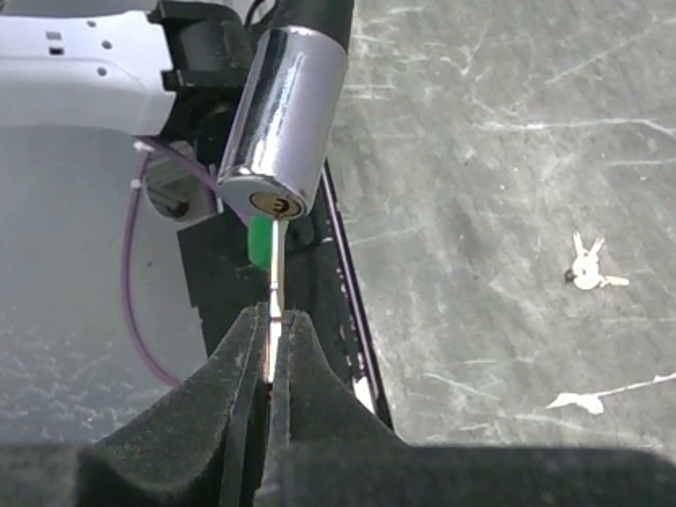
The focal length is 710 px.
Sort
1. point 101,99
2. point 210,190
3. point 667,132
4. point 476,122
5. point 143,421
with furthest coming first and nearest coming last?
point 210,190, point 476,122, point 667,132, point 101,99, point 143,421

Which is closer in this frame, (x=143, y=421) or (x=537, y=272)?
(x=143, y=421)

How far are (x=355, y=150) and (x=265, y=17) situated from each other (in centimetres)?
12.6

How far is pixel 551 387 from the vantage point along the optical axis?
18.20 inches

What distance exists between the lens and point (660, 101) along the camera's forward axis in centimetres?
47.5

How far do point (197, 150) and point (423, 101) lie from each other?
0.577 ft

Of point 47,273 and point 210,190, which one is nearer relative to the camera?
point 210,190

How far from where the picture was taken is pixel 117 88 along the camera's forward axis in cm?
40.3

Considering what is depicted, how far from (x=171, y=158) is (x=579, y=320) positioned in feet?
1.117

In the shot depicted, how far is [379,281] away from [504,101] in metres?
0.158

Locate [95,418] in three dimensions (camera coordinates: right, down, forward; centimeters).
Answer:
(-19.7, 13.3, 56.3)

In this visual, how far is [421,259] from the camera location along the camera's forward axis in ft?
1.663

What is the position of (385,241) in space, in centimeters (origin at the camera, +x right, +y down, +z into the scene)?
(3.4, -0.9, 51.8)

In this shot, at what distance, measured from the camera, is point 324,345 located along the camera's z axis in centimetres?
51.6

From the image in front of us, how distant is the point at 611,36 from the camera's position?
49.4 cm

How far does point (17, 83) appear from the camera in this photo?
1.236 feet

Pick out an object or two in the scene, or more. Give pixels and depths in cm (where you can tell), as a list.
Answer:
- key [277,283]
- chrome lock barrel [285,117]: 14.8 cm

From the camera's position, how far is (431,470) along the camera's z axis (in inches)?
1.31
